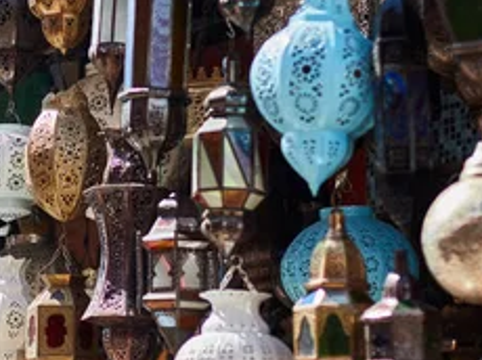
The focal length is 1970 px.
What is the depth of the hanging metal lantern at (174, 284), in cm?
462.1
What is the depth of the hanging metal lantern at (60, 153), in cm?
529.7
